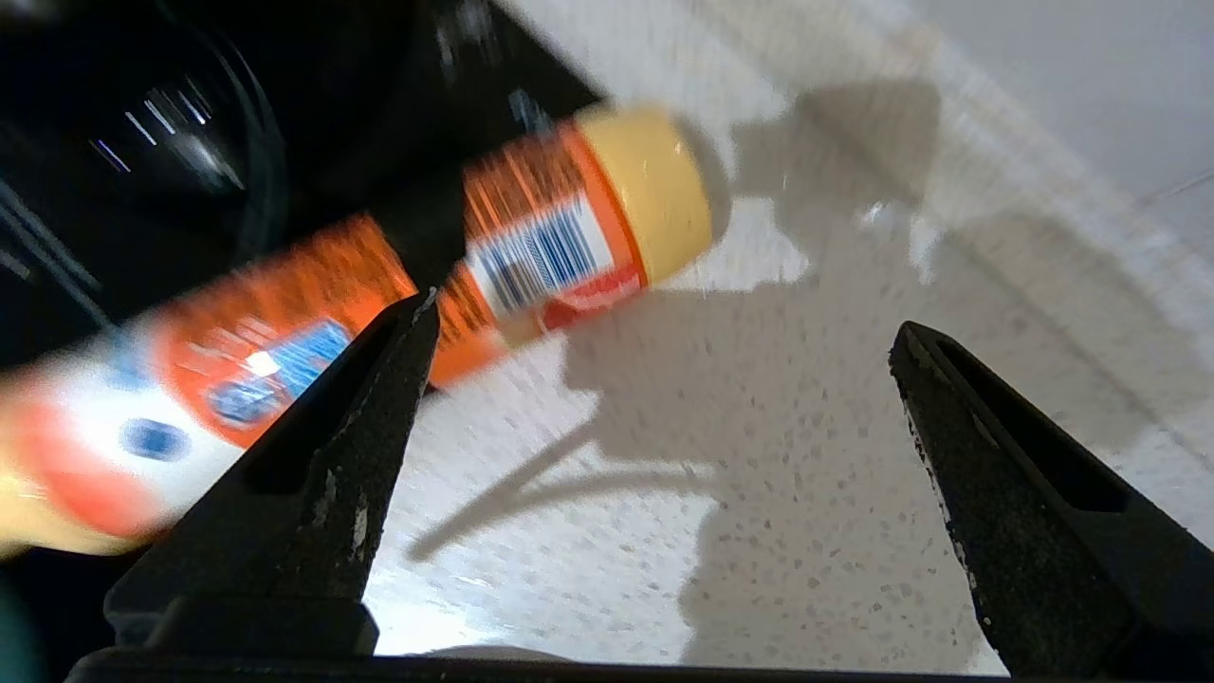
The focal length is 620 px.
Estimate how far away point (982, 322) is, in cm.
23.0
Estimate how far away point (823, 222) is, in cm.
23.2
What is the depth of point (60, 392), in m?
0.155
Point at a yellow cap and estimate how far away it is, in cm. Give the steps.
Pixel: (634, 138)
Opposite edges: (623, 111), (691, 259)
Size in pixels = √((691 - 623)² + (259 - 111)²) = 163 px
Physical size ≈ 4.7 cm
Depth = focal length × physical size / size in pixels = 620 × 4.7 / 163 = 17.9 cm
